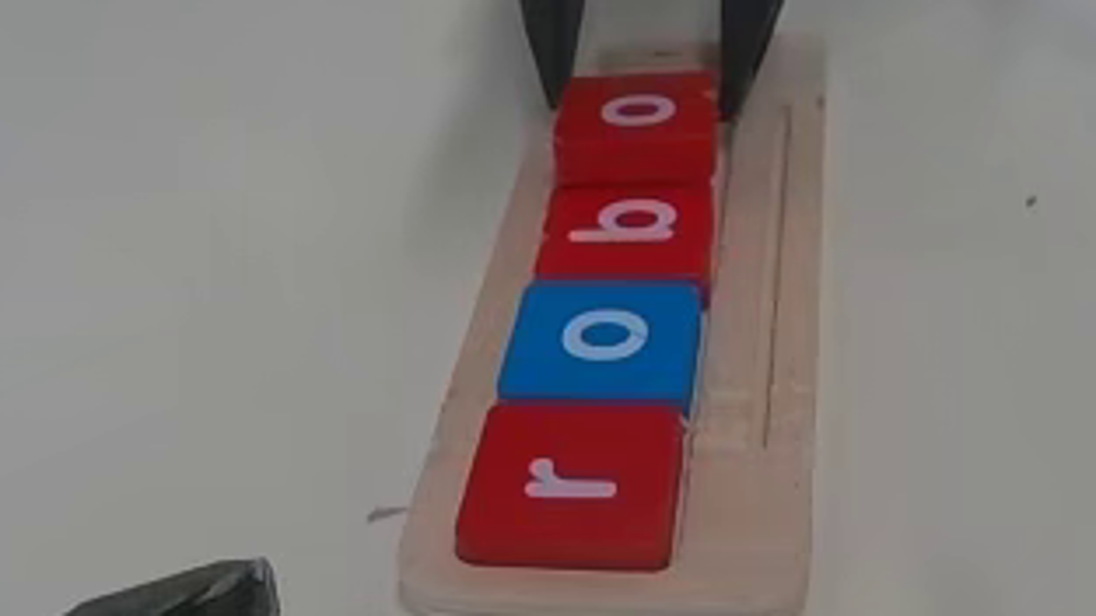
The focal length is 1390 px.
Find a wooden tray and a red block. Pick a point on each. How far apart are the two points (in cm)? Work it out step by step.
Wooden tray: at (740, 572), depth ~ 19.5 cm
Red block: at (576, 484), depth ~ 20.4 cm
Gap across the image ~ 2.6 cm
Depth gap = 20.4 - 19.5 = 0.9 cm
Total distance = sqrt(gap across the image**2 + depth gap**2) = sqrt(2.6**2 + 0.9**2) = 2.8 cm
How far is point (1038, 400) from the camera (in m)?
0.22
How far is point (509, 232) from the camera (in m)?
0.26
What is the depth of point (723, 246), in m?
0.25
